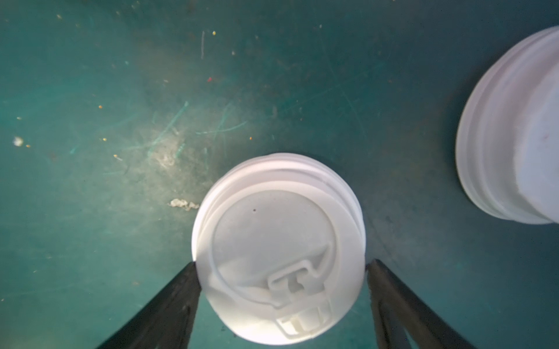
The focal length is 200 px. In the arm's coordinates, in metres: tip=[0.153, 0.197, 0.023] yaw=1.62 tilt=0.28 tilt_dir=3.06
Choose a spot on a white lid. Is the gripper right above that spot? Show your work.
White lid: pixel (278, 231)
Spot straight below the gripper: (280, 278)
Error right in the picture ≈ -0.002 m
Error up in the picture ≈ 0.025 m
Picture right, in the arm's axes = (cos(yaw), sin(yaw)) = (cos(1.62), sin(1.62)) = (-0.049, 0.999)
Picture up, in the arm's axes = (-sin(yaw), cos(yaw)) = (-0.999, -0.049)
Move = error right × picture right + error up × picture up = -0.002 × (-0.049, 0.999) + 0.025 × (-0.999, -0.049) = (-0.025, -0.003) m
Target = tip + move = (0.153, 0.197) + (-0.025, -0.003) = (0.128, 0.194) m
Length of the move = √((-0.025)² + (-0.003)²) = 0.025 m
Lined up (within 0.02 m)? 0.025 ≥ 0.02, so no
